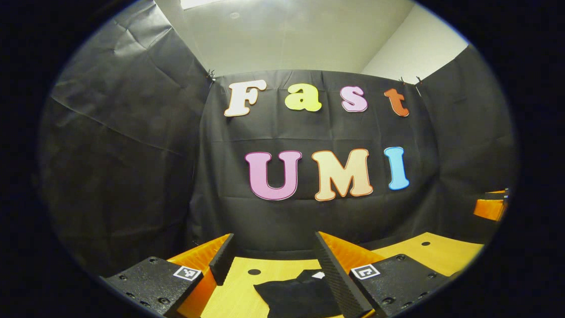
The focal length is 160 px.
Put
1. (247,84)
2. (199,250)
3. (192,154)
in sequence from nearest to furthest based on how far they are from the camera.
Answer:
1. (199,250)
2. (192,154)
3. (247,84)

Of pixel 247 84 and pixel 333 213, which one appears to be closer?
pixel 333 213

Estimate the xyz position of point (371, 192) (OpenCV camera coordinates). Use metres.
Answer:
(0.480, 0.203, 0.743)

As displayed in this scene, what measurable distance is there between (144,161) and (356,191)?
3.217 ft

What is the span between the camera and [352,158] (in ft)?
2.62

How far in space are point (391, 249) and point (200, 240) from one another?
3.317 ft

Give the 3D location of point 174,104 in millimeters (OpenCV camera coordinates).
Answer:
(-535, -309, 614)

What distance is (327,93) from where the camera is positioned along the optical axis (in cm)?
91.6

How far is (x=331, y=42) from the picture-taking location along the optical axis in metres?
1.54

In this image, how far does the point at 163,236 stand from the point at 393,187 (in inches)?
46.52

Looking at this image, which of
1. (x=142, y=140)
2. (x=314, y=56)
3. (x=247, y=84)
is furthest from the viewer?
(x=314, y=56)

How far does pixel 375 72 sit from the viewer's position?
1689 mm

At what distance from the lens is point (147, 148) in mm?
454

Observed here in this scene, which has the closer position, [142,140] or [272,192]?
[142,140]

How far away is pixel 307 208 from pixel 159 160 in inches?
29.22

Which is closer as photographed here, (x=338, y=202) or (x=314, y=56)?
(x=338, y=202)

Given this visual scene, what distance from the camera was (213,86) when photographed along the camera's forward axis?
1.02 m

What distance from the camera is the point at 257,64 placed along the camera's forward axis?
2073 millimetres

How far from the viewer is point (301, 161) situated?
2.703 feet

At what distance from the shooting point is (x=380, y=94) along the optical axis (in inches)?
34.43

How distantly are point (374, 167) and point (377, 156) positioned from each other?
0.247ft

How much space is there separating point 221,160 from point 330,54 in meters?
2.25

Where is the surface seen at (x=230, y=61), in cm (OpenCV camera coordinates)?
(-77.7, -171.2, 193.8)
